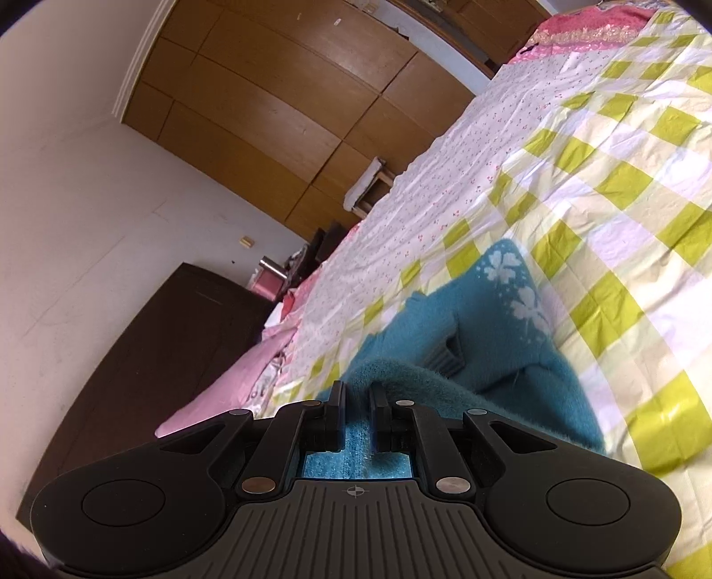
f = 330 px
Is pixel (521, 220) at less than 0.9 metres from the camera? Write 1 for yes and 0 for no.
1
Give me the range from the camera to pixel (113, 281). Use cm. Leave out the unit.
137.5
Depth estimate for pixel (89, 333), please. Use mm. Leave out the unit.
1152
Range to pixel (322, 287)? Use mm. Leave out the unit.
1272
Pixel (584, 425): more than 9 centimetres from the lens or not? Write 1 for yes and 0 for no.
1
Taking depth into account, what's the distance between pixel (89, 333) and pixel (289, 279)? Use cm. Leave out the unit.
107.6
